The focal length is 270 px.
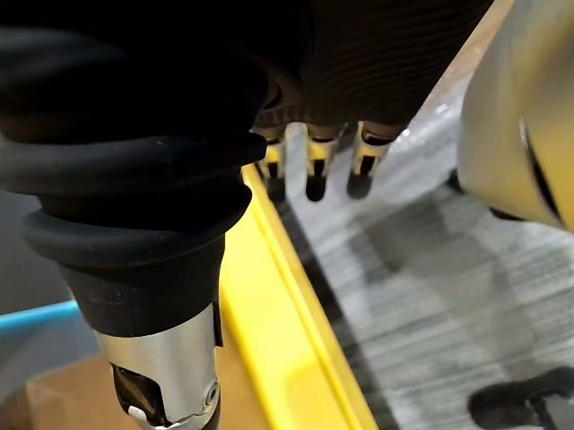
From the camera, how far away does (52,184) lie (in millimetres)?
50

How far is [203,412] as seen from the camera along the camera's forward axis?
9.3cm

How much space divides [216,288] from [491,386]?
625mm

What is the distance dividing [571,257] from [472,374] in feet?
0.858

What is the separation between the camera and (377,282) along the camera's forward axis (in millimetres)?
569

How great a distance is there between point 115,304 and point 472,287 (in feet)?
1.928

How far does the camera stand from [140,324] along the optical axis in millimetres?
71

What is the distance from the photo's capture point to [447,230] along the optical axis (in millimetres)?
508

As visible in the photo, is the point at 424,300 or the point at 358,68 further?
the point at 424,300

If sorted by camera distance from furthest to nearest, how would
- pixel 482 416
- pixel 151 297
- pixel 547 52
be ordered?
pixel 482 416 → pixel 547 52 → pixel 151 297

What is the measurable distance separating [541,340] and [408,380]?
0.237 m

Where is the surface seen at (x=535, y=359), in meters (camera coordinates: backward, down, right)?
(-0.453, 0.230, 0.436)

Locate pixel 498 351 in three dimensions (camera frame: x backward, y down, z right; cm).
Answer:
(-47.7, 22.5, 38.8)

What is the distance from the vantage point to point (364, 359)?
1.929 ft

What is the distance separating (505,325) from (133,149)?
0.629m

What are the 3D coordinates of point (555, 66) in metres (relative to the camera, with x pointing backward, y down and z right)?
(-0.112, -0.067, 0.117)

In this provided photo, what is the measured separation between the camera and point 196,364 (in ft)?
0.276

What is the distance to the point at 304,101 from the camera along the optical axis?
0.095 m

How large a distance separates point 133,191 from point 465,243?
578 millimetres

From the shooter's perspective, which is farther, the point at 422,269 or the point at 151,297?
the point at 422,269

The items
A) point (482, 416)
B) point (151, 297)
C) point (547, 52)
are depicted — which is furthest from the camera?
point (482, 416)

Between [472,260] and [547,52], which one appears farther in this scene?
[472,260]

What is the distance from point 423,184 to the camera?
1.717 ft
